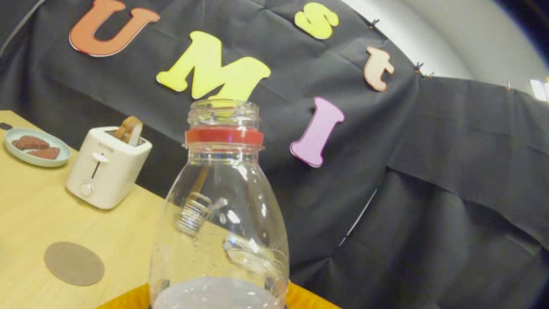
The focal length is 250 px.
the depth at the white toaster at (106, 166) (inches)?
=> The white toaster at (106, 166) sits about 15.4 in away.
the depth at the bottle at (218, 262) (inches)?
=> The bottle at (218, 262) sits about 2.9 in away.
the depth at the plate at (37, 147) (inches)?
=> The plate at (37, 147) sits about 16.8 in away.
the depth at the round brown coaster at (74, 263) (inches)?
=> The round brown coaster at (74, 263) sits about 8.9 in away.
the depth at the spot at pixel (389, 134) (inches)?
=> The spot at pixel (389, 134) sits about 44.4 in away.
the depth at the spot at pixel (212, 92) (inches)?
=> The spot at pixel (212, 92) sits about 32.6 in away.
